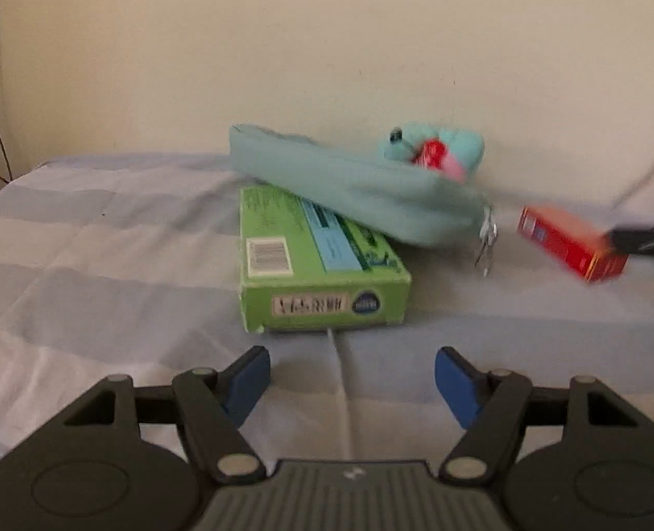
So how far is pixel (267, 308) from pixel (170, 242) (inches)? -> They're about 4.4 inches apart.
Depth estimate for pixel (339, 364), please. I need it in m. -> About 0.167 metres from the camera.
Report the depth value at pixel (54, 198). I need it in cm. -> That's 30.2 centimetres.
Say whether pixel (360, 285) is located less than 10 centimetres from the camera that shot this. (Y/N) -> N
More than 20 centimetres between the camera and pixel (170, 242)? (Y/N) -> Y
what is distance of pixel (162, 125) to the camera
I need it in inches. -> That's 13.9 inches.
